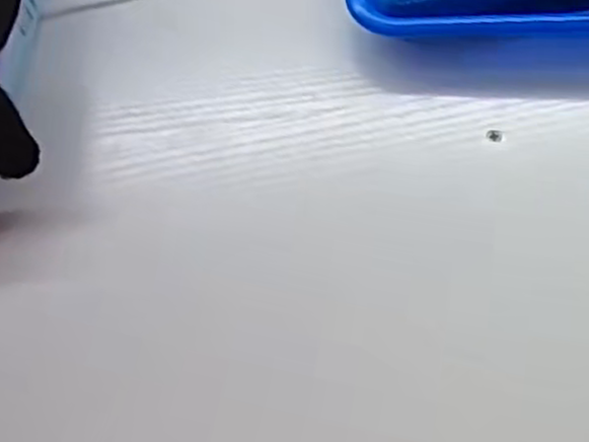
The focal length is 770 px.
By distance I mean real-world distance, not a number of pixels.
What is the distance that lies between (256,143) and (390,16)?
9.8 cm

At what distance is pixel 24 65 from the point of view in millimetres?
429

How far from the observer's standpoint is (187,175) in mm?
420

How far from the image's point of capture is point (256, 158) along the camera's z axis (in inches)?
16.01

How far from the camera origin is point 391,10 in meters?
0.41

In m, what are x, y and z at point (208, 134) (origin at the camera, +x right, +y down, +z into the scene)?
(-0.044, -0.046, 0.418)

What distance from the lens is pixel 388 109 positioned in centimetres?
40.7

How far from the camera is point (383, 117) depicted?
1.323ft

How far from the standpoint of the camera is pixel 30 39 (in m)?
0.44

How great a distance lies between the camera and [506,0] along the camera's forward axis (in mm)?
410

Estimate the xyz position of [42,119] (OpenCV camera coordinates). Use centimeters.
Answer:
(-12.5, -5.2, 40.9)

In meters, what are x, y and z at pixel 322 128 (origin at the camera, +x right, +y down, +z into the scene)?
(0.016, -0.049, 0.405)

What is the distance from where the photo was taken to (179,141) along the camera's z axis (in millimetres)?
418
